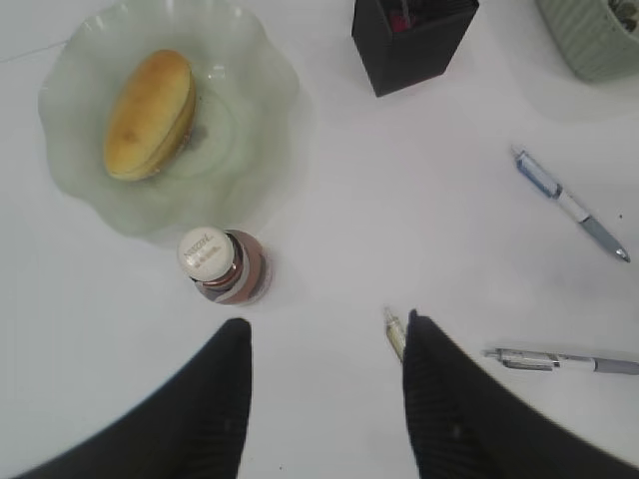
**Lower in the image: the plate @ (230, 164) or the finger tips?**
the finger tips

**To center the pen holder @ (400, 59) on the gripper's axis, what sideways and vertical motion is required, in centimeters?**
right: 6.4 centimeters, then up: 5.2 centimeters

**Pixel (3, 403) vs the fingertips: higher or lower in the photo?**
lower

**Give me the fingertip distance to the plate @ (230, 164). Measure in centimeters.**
36.5 centimeters

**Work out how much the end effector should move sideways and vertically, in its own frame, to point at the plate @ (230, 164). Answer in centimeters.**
left: 9.0 centimeters, then down: 4.2 centimeters

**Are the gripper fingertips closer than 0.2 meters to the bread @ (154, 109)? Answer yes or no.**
no

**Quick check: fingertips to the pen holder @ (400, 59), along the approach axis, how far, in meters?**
0.340 meters

